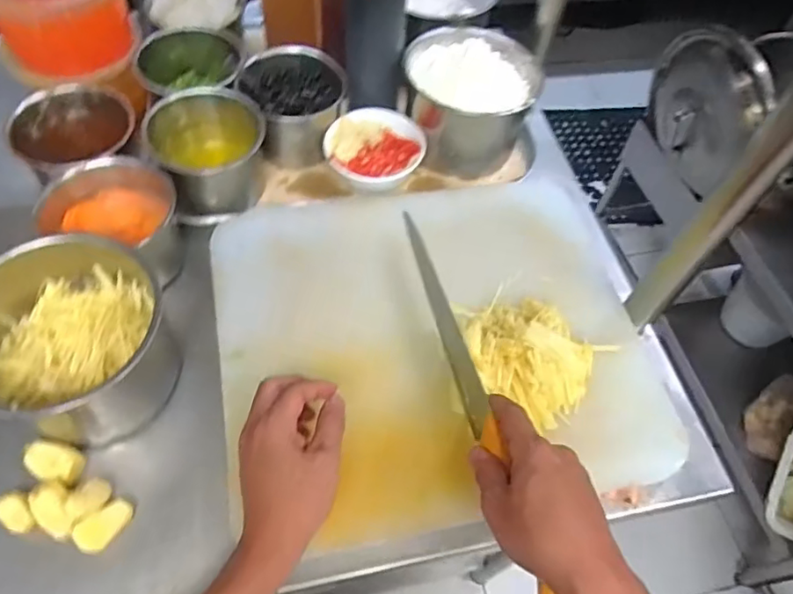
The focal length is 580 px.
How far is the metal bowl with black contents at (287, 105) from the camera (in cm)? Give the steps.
Endpoints: (291, 44), (291, 168)
True span ~ 14.3 cm
Apparent span = 168 - 44 = 124 px
Depth = focal length * true span / apparent span = 580 * 14.3 / 124 = 66.9 cm
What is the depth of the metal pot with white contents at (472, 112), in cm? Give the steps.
Endpoints: (472, 26), (472, 179)
True span ~ 17.8 cm
Apparent span = 179 - 26 = 153 px
Depth = focal length * true span / apparent span = 580 * 17.8 / 153 = 67.5 cm
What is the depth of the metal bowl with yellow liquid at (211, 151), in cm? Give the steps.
Endpoints: (202, 86), (201, 218)
True span ~ 14.0 cm
Apparent span = sqrt((202 - 201)**2 + (218 - 86)**2) = 132 px
Depth = focal length * true span / apparent span = 580 * 14.0 / 132 = 61.5 cm
